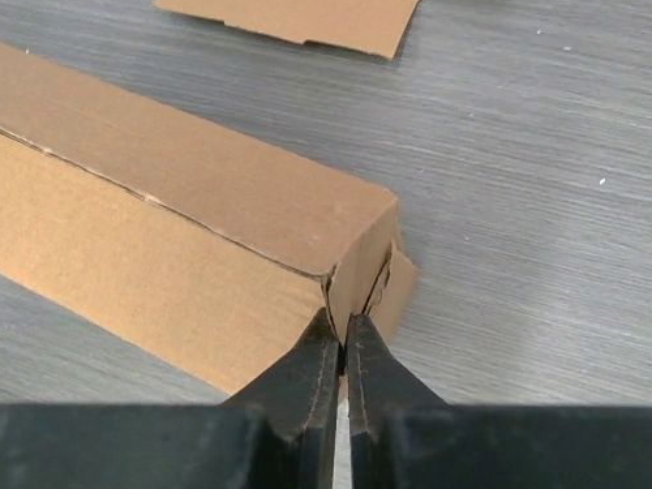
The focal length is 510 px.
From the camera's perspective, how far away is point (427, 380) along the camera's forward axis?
1.049 ft

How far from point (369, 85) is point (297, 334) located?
0.25 m

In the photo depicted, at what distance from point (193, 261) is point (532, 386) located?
241mm

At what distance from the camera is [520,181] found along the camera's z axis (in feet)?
1.06

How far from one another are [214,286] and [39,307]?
29.2 cm

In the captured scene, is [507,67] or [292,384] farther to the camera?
[507,67]

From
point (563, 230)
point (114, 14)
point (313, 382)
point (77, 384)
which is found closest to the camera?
point (313, 382)

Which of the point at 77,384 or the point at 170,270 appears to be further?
the point at 77,384

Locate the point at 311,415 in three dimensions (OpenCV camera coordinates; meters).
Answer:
(-0.002, 0.026, 0.077)

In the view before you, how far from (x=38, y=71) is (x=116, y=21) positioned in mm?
221

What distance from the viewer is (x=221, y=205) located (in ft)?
0.50

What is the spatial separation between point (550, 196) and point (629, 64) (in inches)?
3.90

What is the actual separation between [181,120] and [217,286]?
0.229ft

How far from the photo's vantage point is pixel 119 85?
0.39 metres

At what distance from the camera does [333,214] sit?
148 mm

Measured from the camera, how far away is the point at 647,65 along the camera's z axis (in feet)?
1.04

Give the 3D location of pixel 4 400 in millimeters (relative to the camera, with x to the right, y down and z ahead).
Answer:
(-236, 115, 379)

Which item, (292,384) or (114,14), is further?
(114,14)

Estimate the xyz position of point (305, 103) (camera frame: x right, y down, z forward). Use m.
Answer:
(-0.014, -0.098, 0.360)

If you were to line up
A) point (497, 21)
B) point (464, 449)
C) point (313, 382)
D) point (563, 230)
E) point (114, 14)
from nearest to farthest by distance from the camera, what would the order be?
point (464, 449), point (313, 382), point (563, 230), point (497, 21), point (114, 14)

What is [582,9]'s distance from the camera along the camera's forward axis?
0.33 meters

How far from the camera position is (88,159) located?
0.541 ft

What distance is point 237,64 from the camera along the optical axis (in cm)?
37.4
